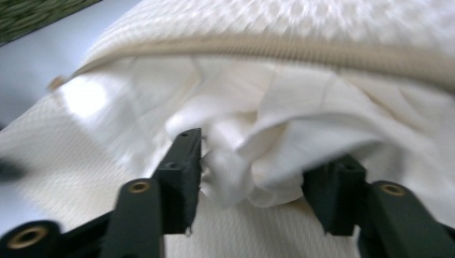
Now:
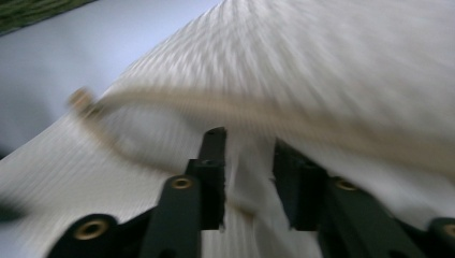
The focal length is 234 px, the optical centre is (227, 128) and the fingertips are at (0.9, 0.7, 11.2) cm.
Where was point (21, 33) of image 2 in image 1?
[8, 47]
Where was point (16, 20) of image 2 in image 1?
[3, 37]
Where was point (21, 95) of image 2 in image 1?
[13, 94]
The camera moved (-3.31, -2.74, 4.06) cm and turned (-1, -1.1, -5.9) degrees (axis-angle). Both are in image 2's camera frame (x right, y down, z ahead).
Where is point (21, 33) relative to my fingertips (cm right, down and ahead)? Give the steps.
Same point in image 1: (8, 47)
Lens distortion: small
Corrected for the turn = (8, 47) rotated by (1, 1.1, 5.9) degrees = (24, 22)
Disparity in y = 22 - 33 = -11 px
Pixels from centre = 22 - 128 = -106 px
Depth = (focal length * move down - pixels from centre * move ahead) / disparity = (234 * (-2.74) - (-106) * 4.06) / (-11) = (-641.16 - (-430.36)) / (-11) = -210.8 / (-11) = 19.2 cm
Right of the camera = (x - centre x) * depth / focal length = (21 - 227) * 19.2 / 234 = -16.9 cm
Down from the camera = (y - centre y) * depth / focal length = (33 - 128) * 19.2 / 234 = -7.8 cm
Offset = (right, down, depth) - fingertips = (-16.9, -7.8, 19.2) - (0.9, 0.7, 11.2) = (-17.8, -8.5, 8.0) cm
Between the fingers? no
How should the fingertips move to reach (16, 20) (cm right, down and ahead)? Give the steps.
Same point in image 1: (3, 37)
Lens distortion: small
Corrected for the turn = (3, 37) rotated by (1, 1.1, 5.9) degrees = (20, 12)
Disparity in y = 12 - 20 = -8 px, too small to triangulate
Depth ~ 19.2 cm
Right of the camera = (x - centre x) * depth / focal length = (16 - 227) * 19.2 / 234 = -17.3 cm
Down from the camera = (y - centre y) * depth / focal length = (20 - 128) * 19.2 / 234 = -8.9 cm
Offset = (right, down, depth) - fingertips = (-17.3, -8.9, 19.2) - (0.9, 0.7, 11.2) = (-18.2, -9.6, 8.0) cm
Between the fingers? no
